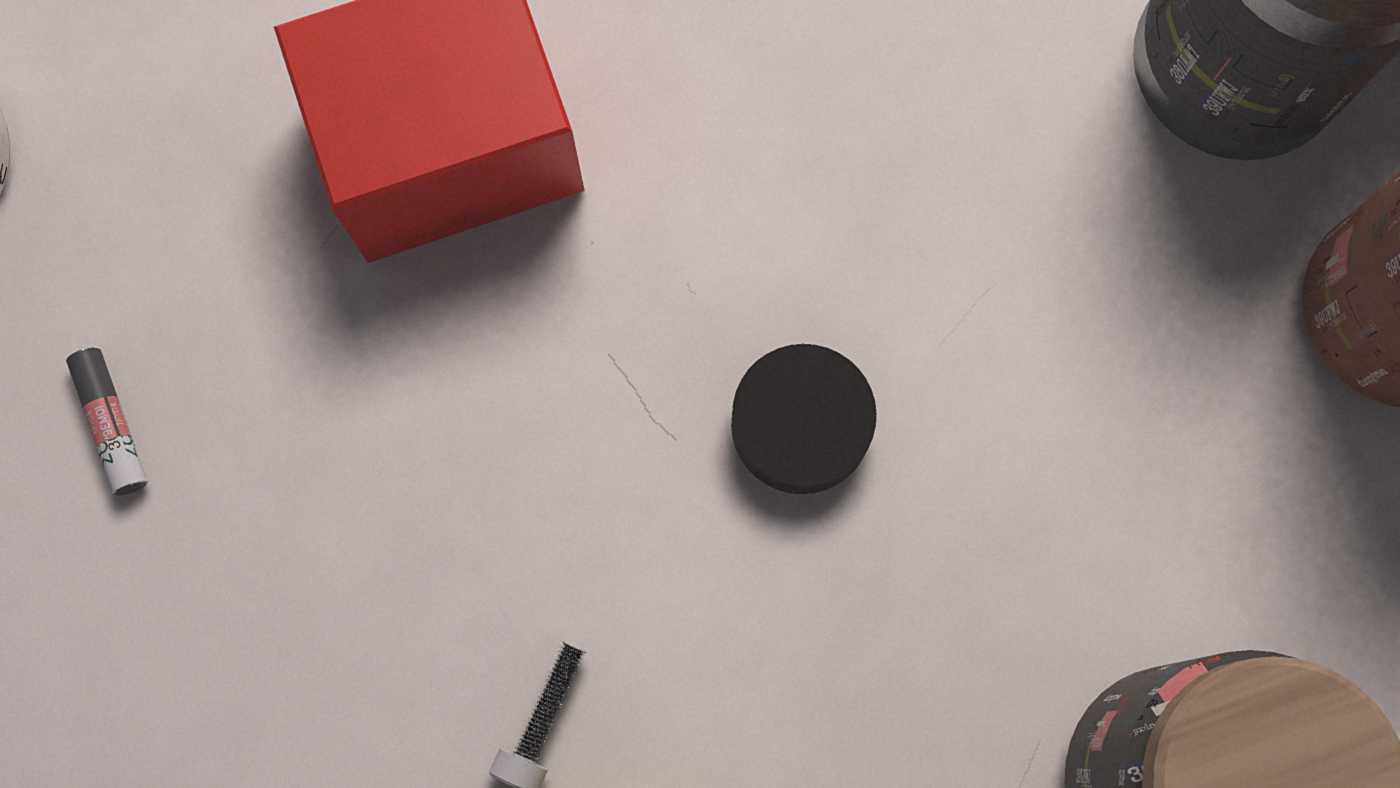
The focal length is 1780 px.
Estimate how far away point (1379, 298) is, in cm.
48.0
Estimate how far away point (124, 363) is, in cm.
53.7
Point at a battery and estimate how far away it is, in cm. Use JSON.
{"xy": [106, 421], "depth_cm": 52.3}
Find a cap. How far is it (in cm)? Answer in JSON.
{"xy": [803, 418], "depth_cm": 51.6}
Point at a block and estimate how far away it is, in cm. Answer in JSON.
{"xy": [429, 116], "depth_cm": 49.4}
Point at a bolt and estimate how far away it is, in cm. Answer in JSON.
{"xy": [523, 759], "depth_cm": 50.2}
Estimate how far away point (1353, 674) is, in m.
0.518
